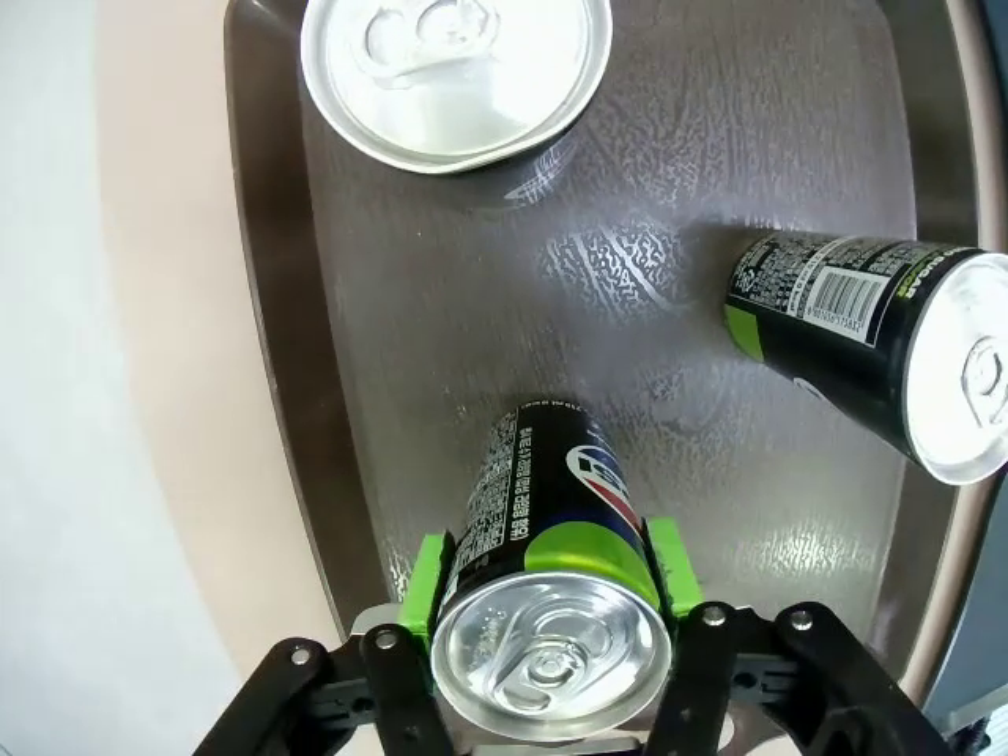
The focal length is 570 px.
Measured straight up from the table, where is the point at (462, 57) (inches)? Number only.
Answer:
4.7
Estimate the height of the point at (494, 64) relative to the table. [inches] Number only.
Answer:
4.7
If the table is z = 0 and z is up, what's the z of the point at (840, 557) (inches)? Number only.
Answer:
0.0
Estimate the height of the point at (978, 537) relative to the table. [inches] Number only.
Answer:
0.0
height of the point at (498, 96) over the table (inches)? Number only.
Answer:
4.7
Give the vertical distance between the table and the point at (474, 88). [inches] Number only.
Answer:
4.7
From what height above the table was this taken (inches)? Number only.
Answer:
8.4
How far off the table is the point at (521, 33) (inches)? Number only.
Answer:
4.7
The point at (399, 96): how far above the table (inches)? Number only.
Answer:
4.7
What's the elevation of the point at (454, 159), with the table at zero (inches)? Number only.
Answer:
4.7
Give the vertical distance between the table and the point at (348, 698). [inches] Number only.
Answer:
5.7
